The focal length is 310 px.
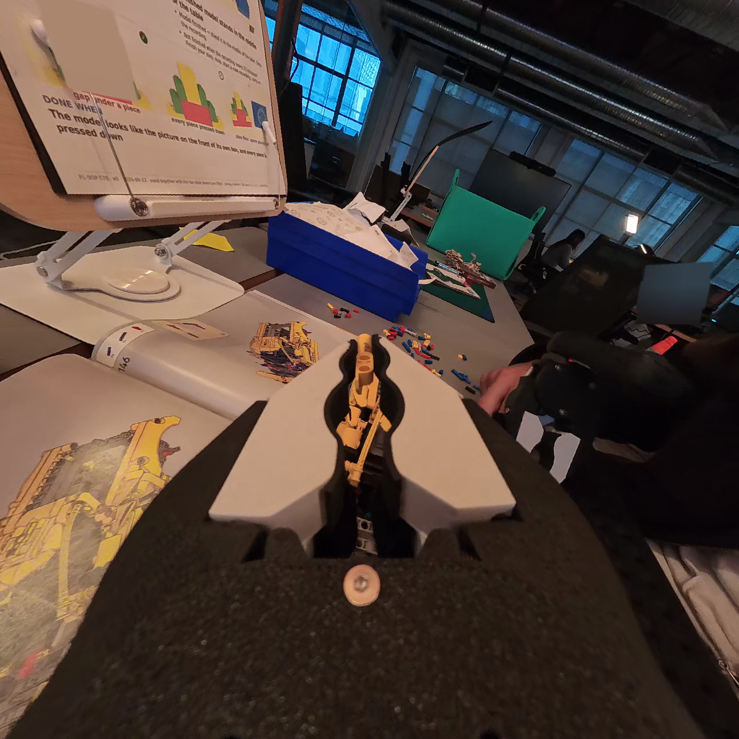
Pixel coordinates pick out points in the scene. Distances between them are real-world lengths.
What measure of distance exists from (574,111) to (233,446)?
23.605ft

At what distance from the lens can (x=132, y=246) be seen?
443 mm

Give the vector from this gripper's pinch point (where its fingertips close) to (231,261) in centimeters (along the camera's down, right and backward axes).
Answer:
(-17.0, -23.7, -37.8)

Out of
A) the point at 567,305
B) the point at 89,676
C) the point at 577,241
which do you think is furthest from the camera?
the point at 577,241

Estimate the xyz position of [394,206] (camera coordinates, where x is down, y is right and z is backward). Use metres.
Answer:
(-1.626, 0.251, -3.093)

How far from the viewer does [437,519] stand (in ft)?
0.218

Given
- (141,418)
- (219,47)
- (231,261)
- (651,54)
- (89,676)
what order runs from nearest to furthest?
(89,676), (141,418), (219,47), (231,261), (651,54)

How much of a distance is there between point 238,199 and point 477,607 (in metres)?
0.385

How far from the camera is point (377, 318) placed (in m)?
0.563

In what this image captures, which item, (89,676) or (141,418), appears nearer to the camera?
(89,676)

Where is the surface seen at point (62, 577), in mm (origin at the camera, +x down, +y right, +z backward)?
(103, -152, -153)

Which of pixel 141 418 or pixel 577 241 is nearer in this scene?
pixel 141 418

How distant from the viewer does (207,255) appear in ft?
1.695

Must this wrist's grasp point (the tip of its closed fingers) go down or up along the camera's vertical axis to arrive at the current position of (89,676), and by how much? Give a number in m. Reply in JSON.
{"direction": "down", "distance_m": 0.057}

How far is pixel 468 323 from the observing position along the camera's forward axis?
73.2 centimetres

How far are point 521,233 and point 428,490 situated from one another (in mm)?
1518

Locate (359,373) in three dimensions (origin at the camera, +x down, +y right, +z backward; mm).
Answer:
(2, -4, -128)

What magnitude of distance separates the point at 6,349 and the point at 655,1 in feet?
14.105

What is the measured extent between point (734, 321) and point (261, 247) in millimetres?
5772

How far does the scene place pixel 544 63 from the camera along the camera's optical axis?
14.241 feet

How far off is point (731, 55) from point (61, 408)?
578.5 cm

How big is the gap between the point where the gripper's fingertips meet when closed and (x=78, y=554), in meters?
0.187

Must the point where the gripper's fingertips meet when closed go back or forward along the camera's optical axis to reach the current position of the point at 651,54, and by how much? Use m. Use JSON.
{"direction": "forward", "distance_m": 3.356}

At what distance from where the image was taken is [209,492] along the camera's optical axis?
6.8 cm

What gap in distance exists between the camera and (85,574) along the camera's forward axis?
0.513 ft

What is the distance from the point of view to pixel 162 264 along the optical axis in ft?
1.399

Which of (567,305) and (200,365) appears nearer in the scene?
(200,365)
